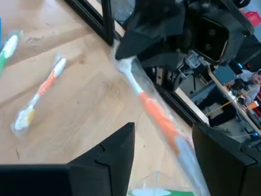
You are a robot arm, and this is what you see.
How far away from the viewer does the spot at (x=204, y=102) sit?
256.7 cm
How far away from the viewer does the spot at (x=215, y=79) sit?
195.1 cm
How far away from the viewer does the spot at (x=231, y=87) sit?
220.6 cm
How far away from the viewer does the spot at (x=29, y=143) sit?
23.1 cm
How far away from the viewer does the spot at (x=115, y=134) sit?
8.7 cm
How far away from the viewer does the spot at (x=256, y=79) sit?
224.0 cm
